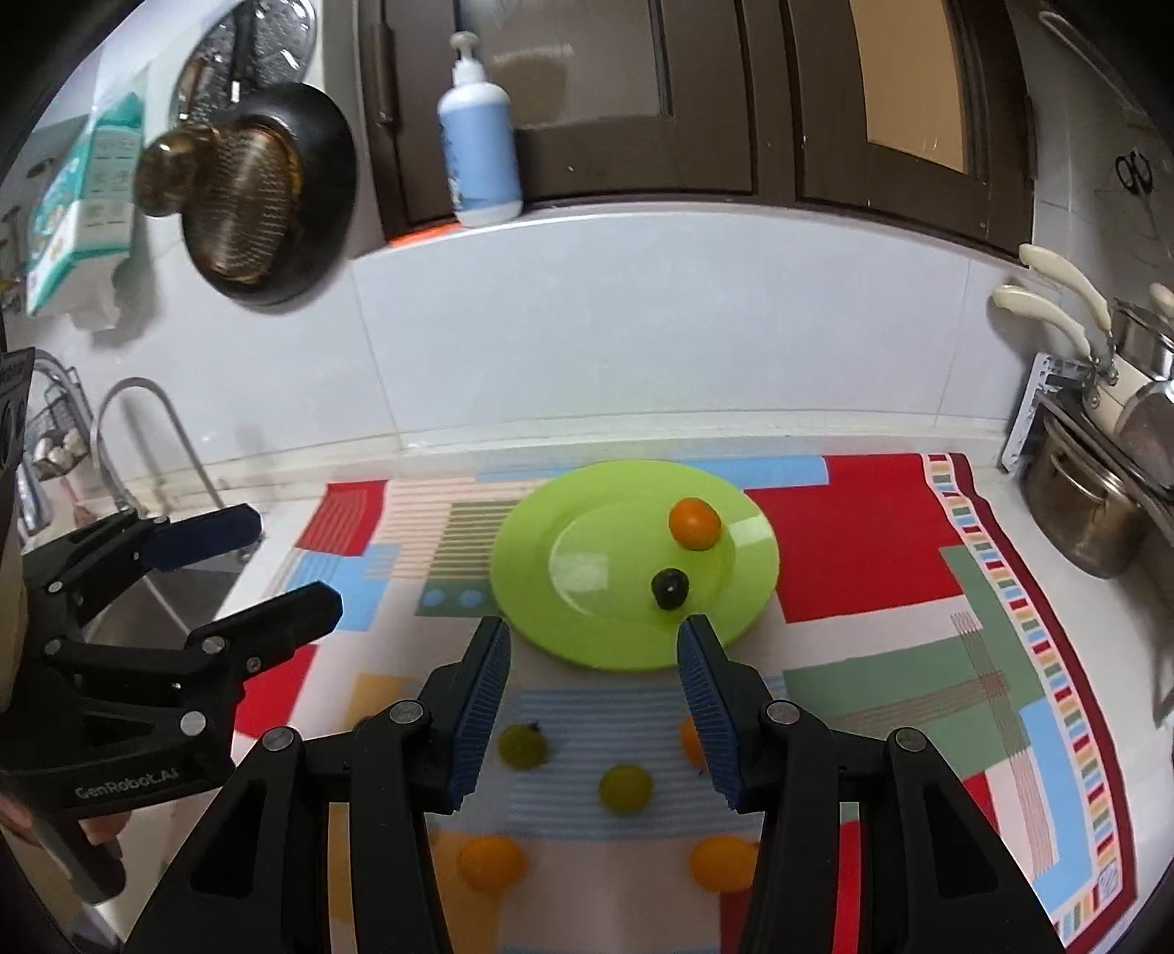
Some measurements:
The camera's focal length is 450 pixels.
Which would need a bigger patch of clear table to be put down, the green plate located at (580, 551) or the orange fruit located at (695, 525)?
the green plate
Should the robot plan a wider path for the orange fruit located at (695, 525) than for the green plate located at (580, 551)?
no
